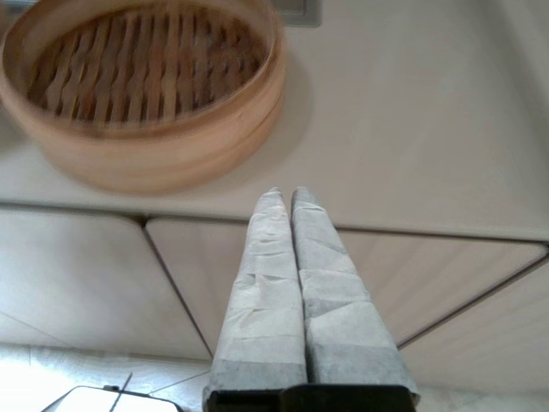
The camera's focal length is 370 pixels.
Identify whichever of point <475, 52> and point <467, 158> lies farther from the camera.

point <475, 52>

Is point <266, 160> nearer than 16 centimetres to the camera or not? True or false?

false

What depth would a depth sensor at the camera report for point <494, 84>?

44.8 centimetres

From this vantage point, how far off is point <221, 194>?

36.3 centimetres

